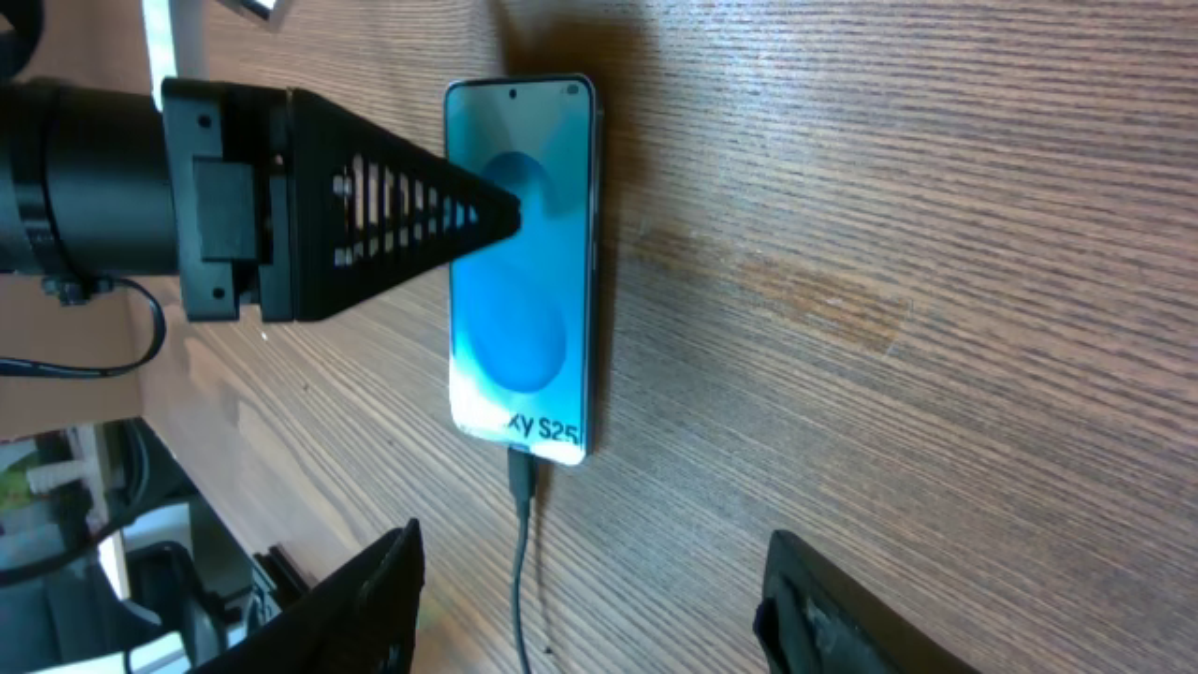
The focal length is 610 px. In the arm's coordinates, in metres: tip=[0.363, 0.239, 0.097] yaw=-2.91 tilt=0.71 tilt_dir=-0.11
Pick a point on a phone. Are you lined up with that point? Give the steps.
Phone: pixel (521, 122)
Going straight down, the gripper lands at: (830, 395)
Gap right in the image: about -0.113 m
Gap up in the image: about 0.083 m
Image right, in the arm's axes = (cos(yaw), sin(yaw)) = (cos(-2.91), sin(-2.91)) = (-0.973, -0.230)
Image up, in the arm's axes = (-sin(yaw), cos(yaw)) = (0.230, -0.973)
Move = gap right * image right + gap up * image up = -0.113 * (-0.973, -0.230) + 0.083 * (0.230, -0.973) = (0.129, -0.055) m
New position = tip + move = (0.363, 0.239) + (0.129, -0.055) = (0.492, 0.184) m
Distance to move = sqrt(0.129^2 + (-0.055)^2) = 0.140 m
Lined up (within 0.02 m)? 0.140 >= 0.02, so no
